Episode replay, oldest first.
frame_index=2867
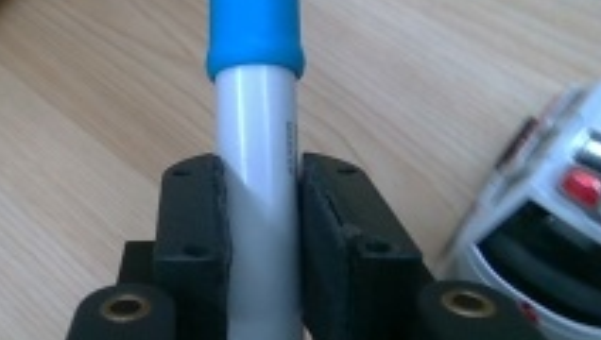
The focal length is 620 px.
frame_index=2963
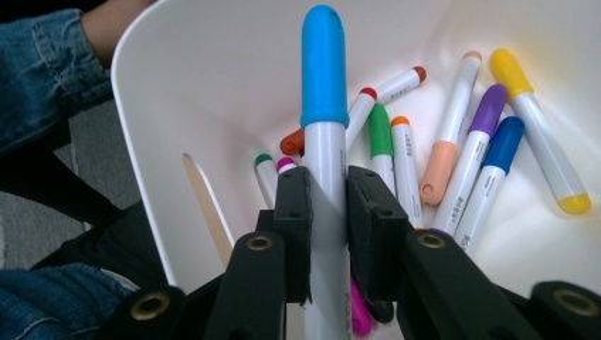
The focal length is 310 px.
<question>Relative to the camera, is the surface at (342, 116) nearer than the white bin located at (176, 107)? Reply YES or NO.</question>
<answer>YES</answer>
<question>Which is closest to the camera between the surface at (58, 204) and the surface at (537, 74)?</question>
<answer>the surface at (537, 74)</answer>
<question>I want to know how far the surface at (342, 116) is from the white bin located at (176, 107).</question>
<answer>3.8 in</answer>
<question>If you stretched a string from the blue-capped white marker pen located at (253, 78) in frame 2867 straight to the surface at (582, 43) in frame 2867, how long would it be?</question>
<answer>4.7 in</answer>
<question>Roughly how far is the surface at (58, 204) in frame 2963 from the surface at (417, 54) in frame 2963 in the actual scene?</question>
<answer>19.0 in</answer>
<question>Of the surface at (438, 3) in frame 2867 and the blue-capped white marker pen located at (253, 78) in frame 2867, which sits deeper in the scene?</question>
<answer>the surface at (438, 3) in frame 2867</answer>
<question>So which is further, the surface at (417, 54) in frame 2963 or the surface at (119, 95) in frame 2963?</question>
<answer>the surface at (417, 54) in frame 2963</answer>
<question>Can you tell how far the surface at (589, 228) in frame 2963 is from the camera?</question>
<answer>7.9 in</answer>
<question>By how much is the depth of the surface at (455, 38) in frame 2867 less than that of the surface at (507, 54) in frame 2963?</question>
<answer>1.7 in</answer>
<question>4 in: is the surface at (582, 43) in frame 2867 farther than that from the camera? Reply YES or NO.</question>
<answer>YES</answer>
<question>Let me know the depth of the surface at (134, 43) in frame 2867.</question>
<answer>7.6 in</answer>
